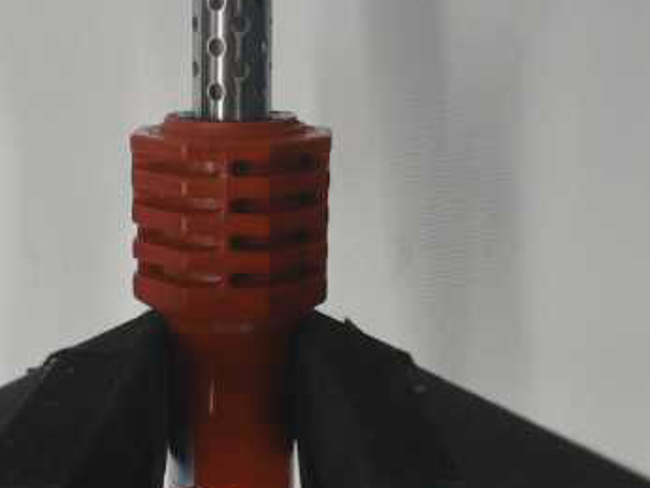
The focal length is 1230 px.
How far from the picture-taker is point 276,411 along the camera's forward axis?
0.494ft

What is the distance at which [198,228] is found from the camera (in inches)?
5.70

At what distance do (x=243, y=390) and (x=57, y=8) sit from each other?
0.077 meters

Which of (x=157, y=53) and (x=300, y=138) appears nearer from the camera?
(x=300, y=138)

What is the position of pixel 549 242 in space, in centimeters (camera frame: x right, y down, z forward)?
(4.0, 0.0, 22.6)

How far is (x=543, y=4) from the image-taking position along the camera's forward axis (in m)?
0.206

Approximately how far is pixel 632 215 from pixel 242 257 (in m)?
0.105

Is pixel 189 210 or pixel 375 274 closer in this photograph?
pixel 189 210

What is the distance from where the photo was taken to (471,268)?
225 mm

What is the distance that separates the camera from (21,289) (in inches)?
8.29

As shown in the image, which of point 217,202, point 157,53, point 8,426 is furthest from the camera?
point 157,53

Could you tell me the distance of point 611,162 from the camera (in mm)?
221

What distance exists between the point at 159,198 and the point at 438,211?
80 mm

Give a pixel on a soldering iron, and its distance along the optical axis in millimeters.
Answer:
(228, 387), 148 millimeters

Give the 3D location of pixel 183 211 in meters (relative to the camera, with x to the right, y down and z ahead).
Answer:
(-0.017, -0.004, 0.146)

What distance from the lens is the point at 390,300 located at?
0.225 metres

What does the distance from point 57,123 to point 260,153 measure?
67mm

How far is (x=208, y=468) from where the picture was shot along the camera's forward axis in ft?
0.492
